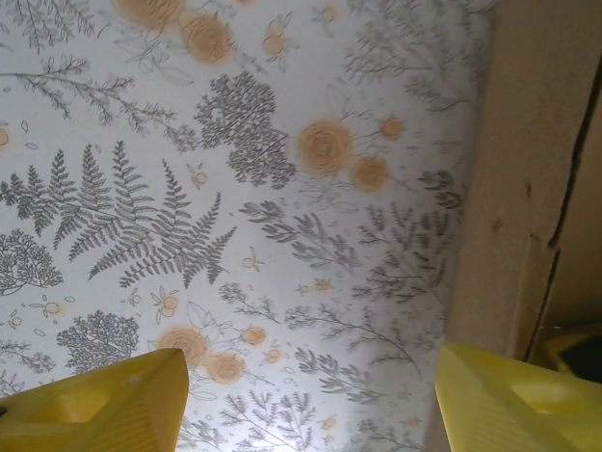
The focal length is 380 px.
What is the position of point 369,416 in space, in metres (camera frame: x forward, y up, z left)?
(0.364, -0.187, -0.067)

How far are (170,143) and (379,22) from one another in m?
0.17

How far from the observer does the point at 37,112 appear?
23.4 centimetres

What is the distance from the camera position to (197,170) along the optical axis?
26.4 cm

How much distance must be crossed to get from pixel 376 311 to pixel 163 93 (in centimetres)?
24.1

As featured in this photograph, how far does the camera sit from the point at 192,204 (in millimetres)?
270

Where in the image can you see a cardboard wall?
(513, 188)

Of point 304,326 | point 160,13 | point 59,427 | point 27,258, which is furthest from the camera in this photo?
point 304,326

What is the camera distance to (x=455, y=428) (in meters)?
0.08

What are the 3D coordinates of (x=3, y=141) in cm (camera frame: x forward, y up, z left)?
(23.5, 5.3, 18.6)

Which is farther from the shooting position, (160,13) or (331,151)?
(331,151)

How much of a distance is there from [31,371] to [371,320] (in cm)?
27.2

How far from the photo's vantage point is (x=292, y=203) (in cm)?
28.5

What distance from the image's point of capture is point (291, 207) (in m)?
0.29

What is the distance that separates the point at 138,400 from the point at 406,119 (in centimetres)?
26.6

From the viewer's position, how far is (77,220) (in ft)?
0.84

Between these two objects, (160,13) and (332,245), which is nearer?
(160,13)

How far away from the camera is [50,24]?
0.22 m
